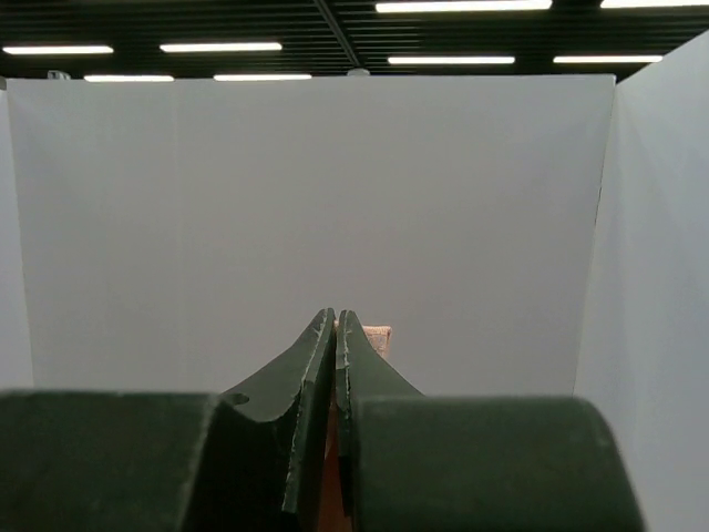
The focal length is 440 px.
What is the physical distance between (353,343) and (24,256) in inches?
44.54

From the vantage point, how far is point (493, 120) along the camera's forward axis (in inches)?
29.58

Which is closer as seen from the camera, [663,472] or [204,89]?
[663,472]

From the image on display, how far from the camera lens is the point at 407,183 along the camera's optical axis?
0.802 meters

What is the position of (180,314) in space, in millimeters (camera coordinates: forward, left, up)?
(945, 382, -91)

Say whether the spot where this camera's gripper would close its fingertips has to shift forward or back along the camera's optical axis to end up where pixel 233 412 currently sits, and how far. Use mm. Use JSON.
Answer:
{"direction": "back", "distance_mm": 115}

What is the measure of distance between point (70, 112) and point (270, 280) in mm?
532

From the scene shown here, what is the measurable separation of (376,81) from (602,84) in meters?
0.376

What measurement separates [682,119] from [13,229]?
4.019 ft

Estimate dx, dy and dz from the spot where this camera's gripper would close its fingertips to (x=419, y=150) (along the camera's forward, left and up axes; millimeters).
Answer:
(636, -123, 238)

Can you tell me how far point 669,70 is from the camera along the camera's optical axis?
21.98 inches

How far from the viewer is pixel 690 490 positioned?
456mm

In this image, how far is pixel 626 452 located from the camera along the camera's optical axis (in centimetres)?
59.7

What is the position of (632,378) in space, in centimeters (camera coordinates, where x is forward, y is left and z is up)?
(59.9, -38.7, -14.8)

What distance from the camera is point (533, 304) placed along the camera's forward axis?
80.1cm

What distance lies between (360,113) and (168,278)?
530 mm

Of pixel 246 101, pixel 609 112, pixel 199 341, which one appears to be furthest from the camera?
pixel 199 341

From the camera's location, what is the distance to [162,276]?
0.932 meters

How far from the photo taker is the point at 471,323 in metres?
0.831

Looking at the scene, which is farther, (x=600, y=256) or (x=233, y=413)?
(x=600, y=256)

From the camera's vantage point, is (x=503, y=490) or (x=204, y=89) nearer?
(x=503, y=490)

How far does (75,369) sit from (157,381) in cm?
21.0

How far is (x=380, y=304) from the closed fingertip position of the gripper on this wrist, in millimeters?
713

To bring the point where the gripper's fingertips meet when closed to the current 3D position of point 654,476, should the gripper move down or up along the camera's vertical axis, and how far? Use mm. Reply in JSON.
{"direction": "down", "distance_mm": 232}

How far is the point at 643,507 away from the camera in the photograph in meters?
0.541

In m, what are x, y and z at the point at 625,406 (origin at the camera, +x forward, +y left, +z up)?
(0.611, -0.385, -0.190)

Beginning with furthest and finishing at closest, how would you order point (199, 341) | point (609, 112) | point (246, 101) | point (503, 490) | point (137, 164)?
point (199, 341) > point (137, 164) > point (246, 101) > point (609, 112) > point (503, 490)
